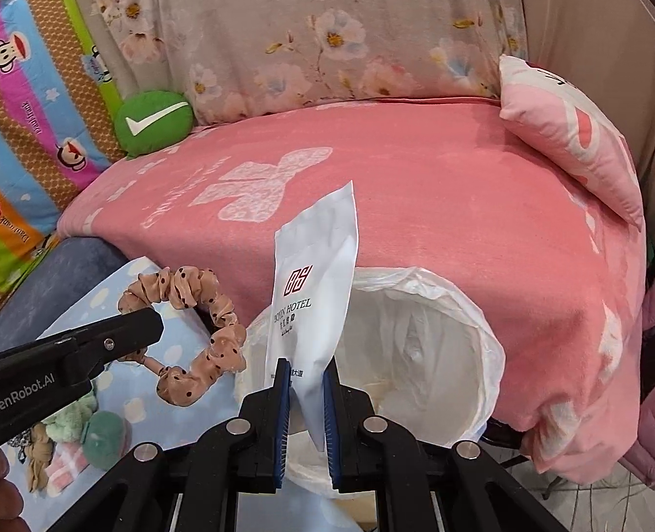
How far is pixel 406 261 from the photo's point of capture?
0.338 meters

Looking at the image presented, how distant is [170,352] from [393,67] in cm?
89.7

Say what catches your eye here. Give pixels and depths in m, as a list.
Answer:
- white hotel packet (314, 297): 0.121 m

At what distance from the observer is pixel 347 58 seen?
0.761 m

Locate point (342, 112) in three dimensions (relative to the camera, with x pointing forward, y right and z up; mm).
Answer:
(801, 50, 448)

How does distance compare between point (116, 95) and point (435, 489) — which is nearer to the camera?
point (435, 489)

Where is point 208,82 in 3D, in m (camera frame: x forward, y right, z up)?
(0.950, -0.442, 0.724)

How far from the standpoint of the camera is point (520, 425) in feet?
1.038

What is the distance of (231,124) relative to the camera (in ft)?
3.408

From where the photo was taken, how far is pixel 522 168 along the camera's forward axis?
1.411 ft

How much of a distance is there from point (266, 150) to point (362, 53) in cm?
43.9

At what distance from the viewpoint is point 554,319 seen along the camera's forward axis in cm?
26.5

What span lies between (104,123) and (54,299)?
2.691 feet

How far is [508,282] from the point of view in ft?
0.952

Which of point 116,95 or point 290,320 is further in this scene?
point 116,95

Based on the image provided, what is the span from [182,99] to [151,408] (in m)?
1.270

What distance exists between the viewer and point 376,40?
68.1 centimetres

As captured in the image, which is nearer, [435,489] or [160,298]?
[435,489]
